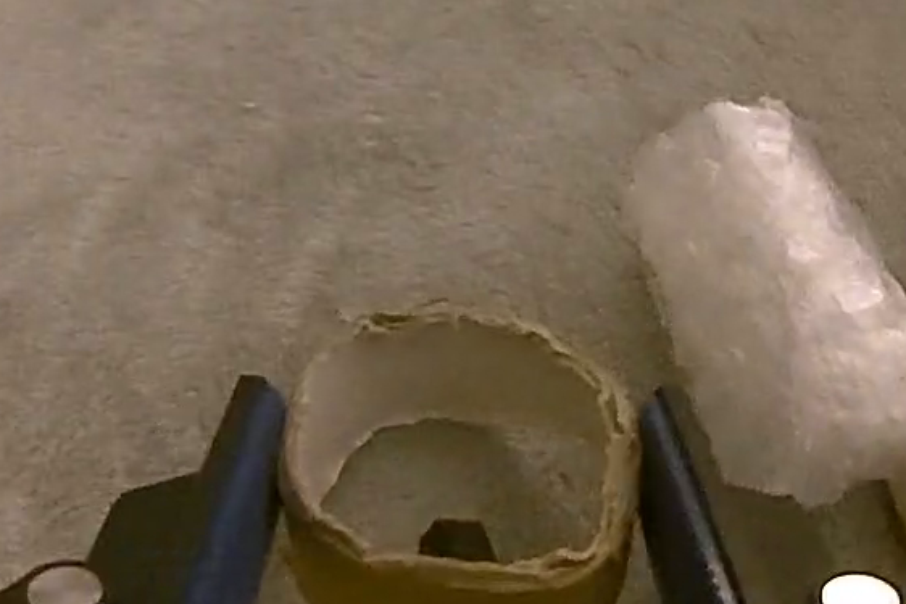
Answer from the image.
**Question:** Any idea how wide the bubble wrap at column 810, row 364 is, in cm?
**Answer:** 3.4

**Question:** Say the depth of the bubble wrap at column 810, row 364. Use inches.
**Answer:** 5.0

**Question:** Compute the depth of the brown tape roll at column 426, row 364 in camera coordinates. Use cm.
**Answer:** 13.8

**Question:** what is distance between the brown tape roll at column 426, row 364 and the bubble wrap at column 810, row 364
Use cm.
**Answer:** 5.3

